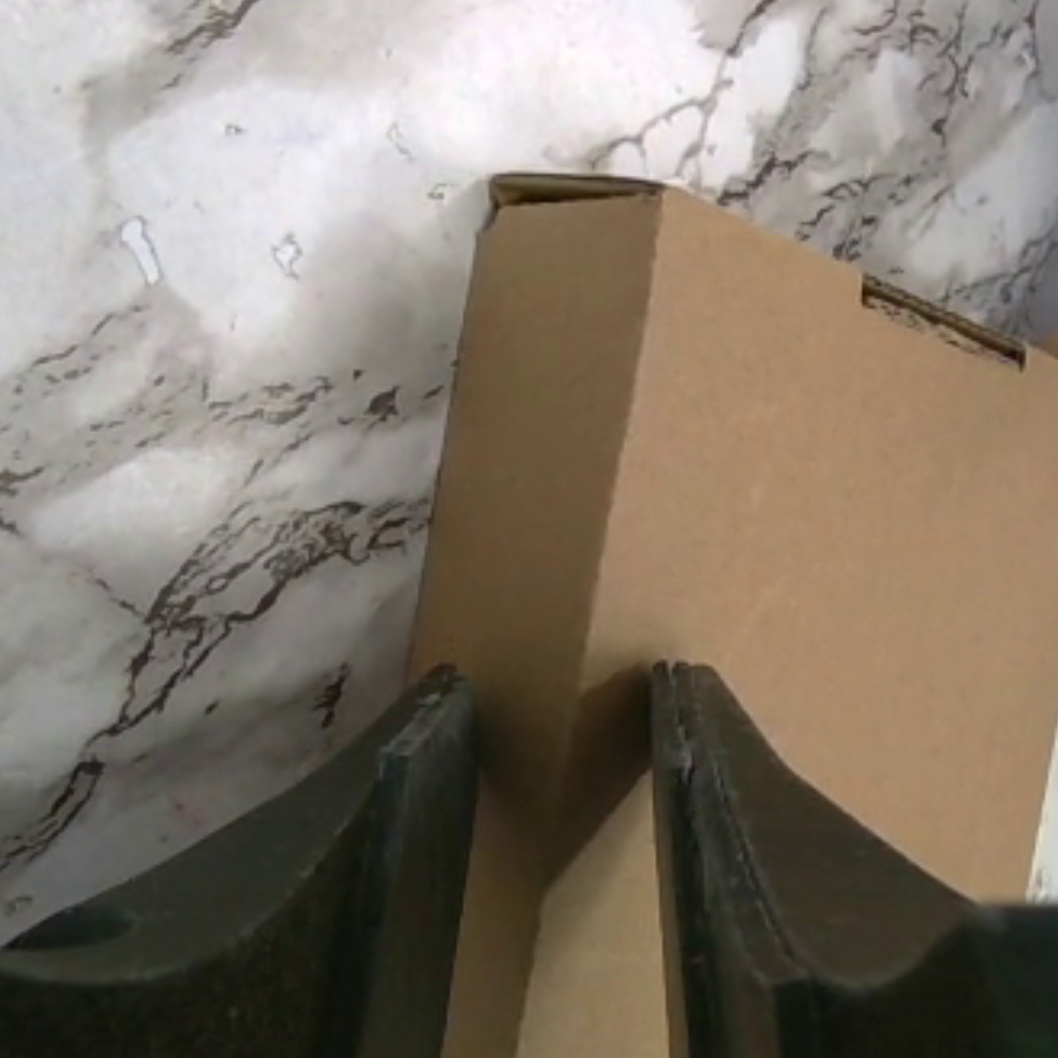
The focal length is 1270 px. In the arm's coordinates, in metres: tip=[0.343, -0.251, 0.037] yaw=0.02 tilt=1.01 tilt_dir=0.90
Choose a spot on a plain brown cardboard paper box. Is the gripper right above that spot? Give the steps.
Plain brown cardboard paper box: at (757, 467)
Where the gripper would land: (561, 691)
Gap right in the picture ≈ 0.024 m
Gap up in the picture ≈ 0.026 m
Picture right, in the arm's axes = (cos(yaw), sin(yaw)) = (cos(0.02), sin(0.02)) = (1.000, 0.020)
Picture up, in the arm's axes = (-sin(yaw), cos(yaw)) = (-0.020, 1.000)
Move = gap right × picture right + gap up × picture up = 0.024 × (1.000, 0.020) + 0.026 × (-0.020, 1.000) = (0.023, 0.026) m
New position = tip + move = (0.343, -0.251) + (0.023, 0.026) = (0.366, -0.225) m
Distance to move = √(0.023² + 0.026²) = 0.035 m
Lined up (within 0.02 m)? 0.035 ≥ 0.02, so no
